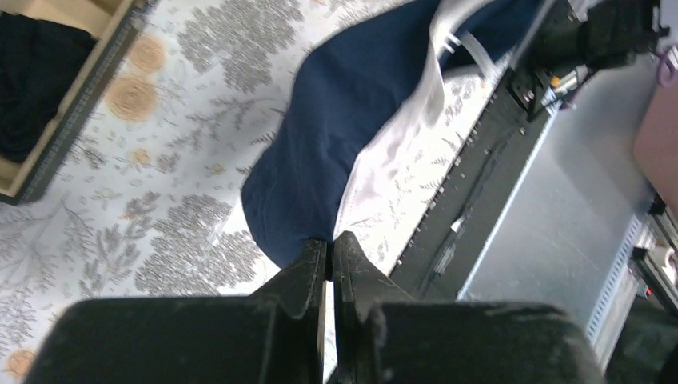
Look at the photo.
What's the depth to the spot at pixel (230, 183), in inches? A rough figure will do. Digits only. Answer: 13
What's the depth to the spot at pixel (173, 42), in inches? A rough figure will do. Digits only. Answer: 12
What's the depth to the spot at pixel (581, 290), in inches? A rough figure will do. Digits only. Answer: 25
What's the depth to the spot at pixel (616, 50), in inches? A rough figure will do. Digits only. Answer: 17
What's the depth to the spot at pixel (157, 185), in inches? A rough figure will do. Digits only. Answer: 12
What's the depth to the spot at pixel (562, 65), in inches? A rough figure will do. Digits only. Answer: 20
